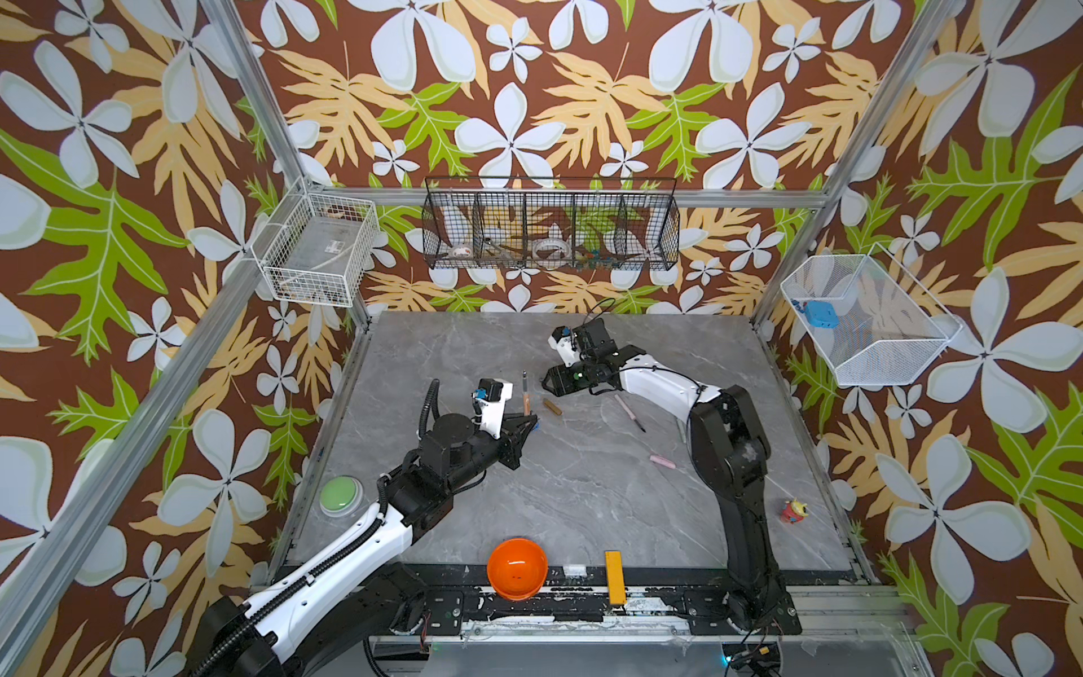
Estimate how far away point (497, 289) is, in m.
1.193
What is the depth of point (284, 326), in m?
0.890
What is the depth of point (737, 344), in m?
1.175
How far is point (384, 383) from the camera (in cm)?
108.5
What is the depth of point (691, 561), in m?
0.812
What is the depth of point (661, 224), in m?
0.982
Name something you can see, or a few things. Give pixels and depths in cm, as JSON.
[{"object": "black base rail", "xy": [467, 594], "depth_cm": 78.2}, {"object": "black wire basket", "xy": [540, 222], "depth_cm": 98.8}, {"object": "green push button", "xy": [339, 493], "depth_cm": 88.1}, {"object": "blue object in basket", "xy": [819, 313], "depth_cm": 87.4}, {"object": "orange bowl", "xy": [517, 568], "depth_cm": 78.4}, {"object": "yellow block", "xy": [613, 562], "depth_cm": 80.3}]
